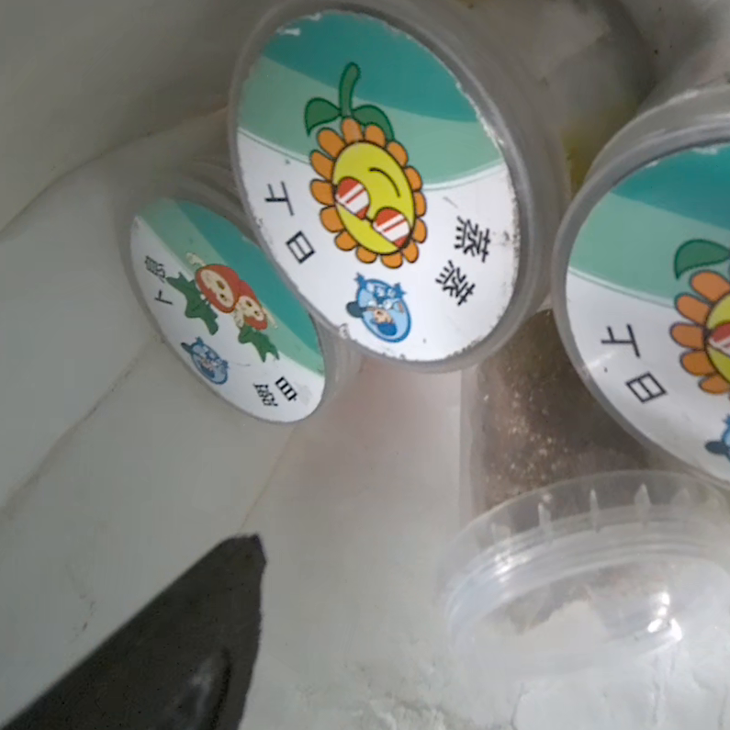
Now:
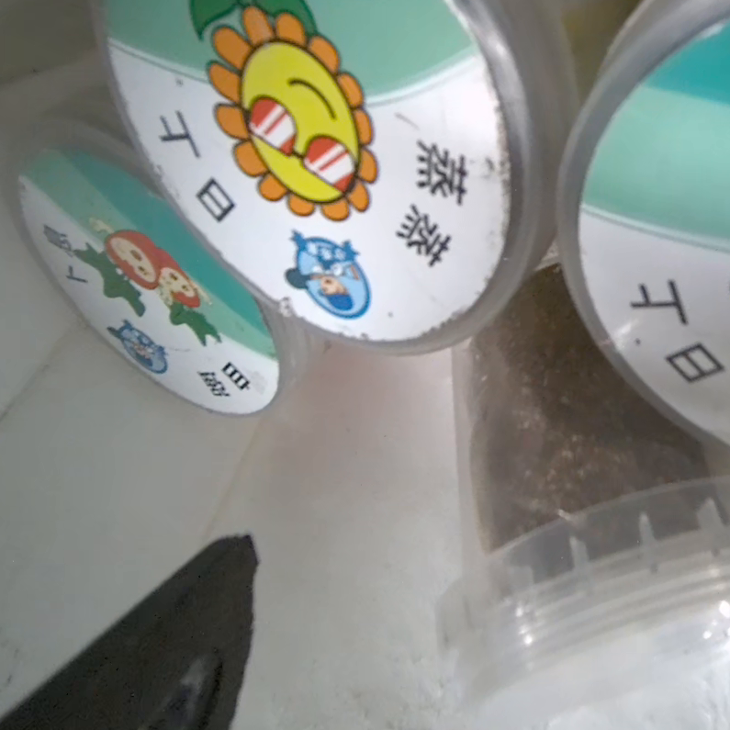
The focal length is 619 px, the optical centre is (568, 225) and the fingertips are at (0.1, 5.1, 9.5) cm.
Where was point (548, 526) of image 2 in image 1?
[522, 495]
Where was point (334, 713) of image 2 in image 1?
[342, 682]
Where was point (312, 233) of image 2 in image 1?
[372, 276]
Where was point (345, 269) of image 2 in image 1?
[394, 304]
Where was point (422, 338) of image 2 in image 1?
[447, 359]
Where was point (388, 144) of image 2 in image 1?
[436, 217]
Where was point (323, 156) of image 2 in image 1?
[388, 221]
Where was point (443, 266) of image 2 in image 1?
[468, 306]
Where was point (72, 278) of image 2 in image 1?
[159, 300]
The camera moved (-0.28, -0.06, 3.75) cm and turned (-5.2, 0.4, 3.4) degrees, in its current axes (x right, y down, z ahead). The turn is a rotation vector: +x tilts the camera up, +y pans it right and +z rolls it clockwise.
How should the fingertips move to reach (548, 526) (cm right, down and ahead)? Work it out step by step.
In image 1: (522, 495)
Lens distortion: small
Corrected for the turn = (522, 495) rotated by (5.2, -0.4, -3.4) degrees = (533, 433)
Disparity in y = 433 − 526 = -93 px
Pixels from centre = 433 − 225 = 208 px
Depth = (focal length × move down − pixels from centre × move ahead) / disparity = (619 × (-0.06) − 208 × 3.75) / (-93) = (-37.14 − 780) / (-93) = -817.14 / (-93) = 8.8 cm
Right of the camera ≈ -0.3 cm
Down from the camera ≈ 4.0 cm
Offset = (right, down, depth) − fingertips = (-0.3, 4.0, 8.8) − (0.1, 5.1, 9.5) = (-0.4, -1.1, -0.7) cm
Between the fingers? maybe
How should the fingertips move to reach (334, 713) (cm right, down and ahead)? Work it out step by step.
In image 1: (342, 682)
Lens distortion: small
Corrected for the turn = (342, 682) rotated by (5.2, -0.4, -3.4) degrees = (375, 613)
Disparity in y = 613 − 713 = -100 px
Pixels from centre = 613 − 225 = 388 px
Depth = (focal length × move down − pixels from centre × move ahead) / disparity = (619 × (-0.06) − 388 × 3.75) / (-100) = (-37.14 − 1455) / (-100) = -1492.14 / (-100) = 14.9 cm
Right of the camera ≈ -5.7 cm
Down from the camera ≈ 11.0 cm
Offset = (right, down, depth) − fingertips = (-5.7, 11.0, 14.9) − (0.1, 5.1, 9.5) = (-5.8, 5.9, 5.4) cm
Between the fingers? no
